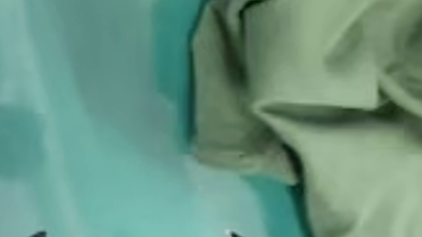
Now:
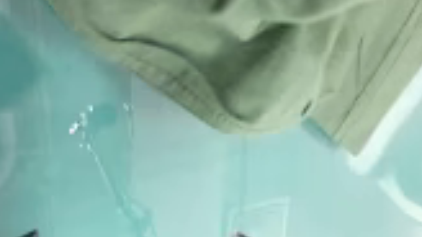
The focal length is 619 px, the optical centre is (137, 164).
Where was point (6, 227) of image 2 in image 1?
out of view
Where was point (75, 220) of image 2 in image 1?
out of view
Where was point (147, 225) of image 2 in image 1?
out of view
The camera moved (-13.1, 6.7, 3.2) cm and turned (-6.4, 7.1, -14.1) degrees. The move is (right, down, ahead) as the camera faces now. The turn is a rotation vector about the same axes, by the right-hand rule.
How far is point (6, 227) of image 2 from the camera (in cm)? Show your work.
Same point in image 1: out of view, so can't triangulate
Depth ≈ 26.5 cm
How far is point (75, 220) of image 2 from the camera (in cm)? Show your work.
Same point in image 1: out of view, so can't triangulate
Depth ≈ 27.7 cm
